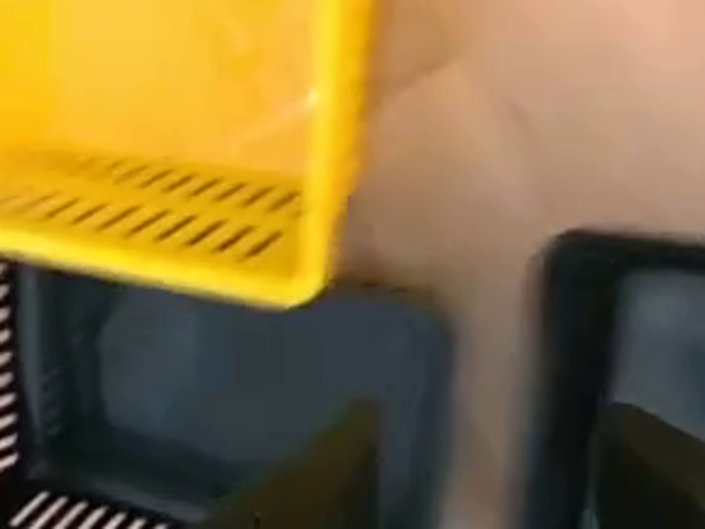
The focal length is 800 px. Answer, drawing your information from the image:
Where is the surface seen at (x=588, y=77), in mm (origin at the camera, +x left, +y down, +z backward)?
(-53, -42, -174)

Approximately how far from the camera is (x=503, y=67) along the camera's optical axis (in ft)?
0.593

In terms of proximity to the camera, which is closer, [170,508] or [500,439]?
[500,439]

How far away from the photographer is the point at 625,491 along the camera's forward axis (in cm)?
8.8

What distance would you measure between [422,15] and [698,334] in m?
0.098

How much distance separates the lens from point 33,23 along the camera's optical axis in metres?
0.221

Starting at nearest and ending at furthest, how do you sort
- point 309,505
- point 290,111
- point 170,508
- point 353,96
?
1. point 309,505
2. point 353,96
3. point 290,111
4. point 170,508

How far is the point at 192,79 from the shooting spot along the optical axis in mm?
209

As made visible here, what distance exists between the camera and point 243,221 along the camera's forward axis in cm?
17.8

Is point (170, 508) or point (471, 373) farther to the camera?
point (170, 508)

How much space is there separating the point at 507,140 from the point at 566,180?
0.054 ft

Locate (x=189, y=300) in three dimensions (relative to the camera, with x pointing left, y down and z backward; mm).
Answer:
(45, 10, -225)

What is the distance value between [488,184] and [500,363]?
4.5 centimetres

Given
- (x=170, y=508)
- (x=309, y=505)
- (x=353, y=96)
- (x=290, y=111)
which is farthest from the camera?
(x=170, y=508)

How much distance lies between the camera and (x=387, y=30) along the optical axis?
18.8 centimetres

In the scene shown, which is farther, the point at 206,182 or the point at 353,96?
the point at 206,182

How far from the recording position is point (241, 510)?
72 mm

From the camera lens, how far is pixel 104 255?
16.4cm

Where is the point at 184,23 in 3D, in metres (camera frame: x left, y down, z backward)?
(0.042, -0.061, -0.206)

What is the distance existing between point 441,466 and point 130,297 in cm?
10.0

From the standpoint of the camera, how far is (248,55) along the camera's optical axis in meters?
0.202

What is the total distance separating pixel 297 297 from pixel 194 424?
0.101m
